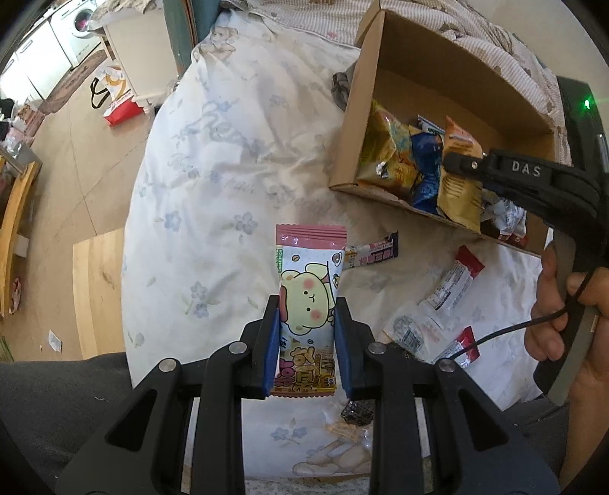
The camera's distance to the point at [375, 324] comes out to 21.1 cm.
The bed at [228, 182] has a depth from the camera of 22.2 cm.
Between the point at [302, 391] and the point at [210, 301], the more distant from the lens is the point at [210, 301].
The camera sees the point at [259, 217] at a depth of 21.8 cm.
The camera is separated from the point at [191, 180] by 21.8 cm.
